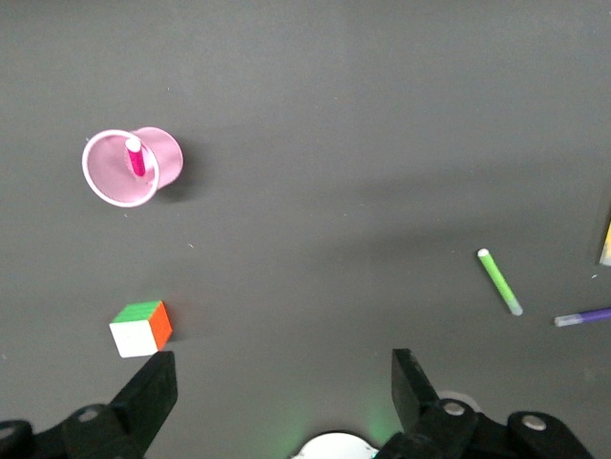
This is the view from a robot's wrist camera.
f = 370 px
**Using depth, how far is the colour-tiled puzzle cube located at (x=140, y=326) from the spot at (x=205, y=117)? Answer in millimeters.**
Just about 318 millimeters.

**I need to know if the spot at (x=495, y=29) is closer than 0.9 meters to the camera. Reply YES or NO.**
YES

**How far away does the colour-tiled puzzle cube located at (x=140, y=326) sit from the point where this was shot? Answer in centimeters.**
I'd estimate 54.5 centimeters.

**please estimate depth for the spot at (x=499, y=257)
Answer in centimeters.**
That's 55.9 centimeters.

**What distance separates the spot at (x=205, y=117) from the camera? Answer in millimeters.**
500 millimeters from the camera.

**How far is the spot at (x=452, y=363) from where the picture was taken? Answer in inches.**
The depth is 24.6 inches.

